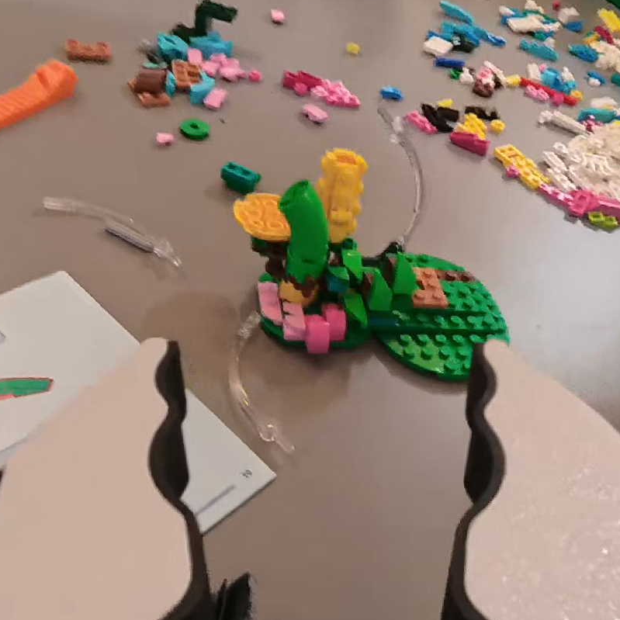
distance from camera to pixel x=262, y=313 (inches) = 10
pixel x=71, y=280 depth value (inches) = 10
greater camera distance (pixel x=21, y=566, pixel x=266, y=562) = pixel x=266, y=562
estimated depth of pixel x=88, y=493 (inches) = 3
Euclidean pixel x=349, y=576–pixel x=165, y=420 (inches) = 5
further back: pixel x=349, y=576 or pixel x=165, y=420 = pixel x=349, y=576
